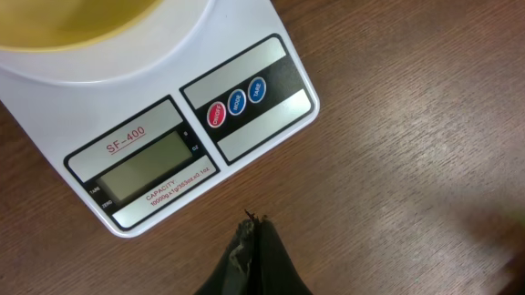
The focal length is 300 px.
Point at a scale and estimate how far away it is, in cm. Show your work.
Pixel: (150, 109)
Opposite edges: (40, 150), (270, 2)
Size in pixels = √((270 − 40)² + (150 − 2)²) = 274 px
Actual size ≈ 15.2 cm
Distance = focal length × actual size ÷ size in pixels = 300 × 15.2 ÷ 274 = 16.6 cm
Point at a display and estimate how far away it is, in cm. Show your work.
Pixel: (153, 162)
Opposite edges: (106, 192), (183, 143)
Size in pixels = √((183 − 106)² + (192 − 143)²) = 91 px
Actual size ≈ 5.1 cm
Distance = focal length × actual size ÷ size in pixels = 300 × 5.1 ÷ 91 = 16.8 cm
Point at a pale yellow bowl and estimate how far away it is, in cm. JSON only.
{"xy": [46, 8], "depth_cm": 13.4}
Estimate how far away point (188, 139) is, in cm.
17.6
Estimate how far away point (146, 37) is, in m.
0.15
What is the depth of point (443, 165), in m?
0.24
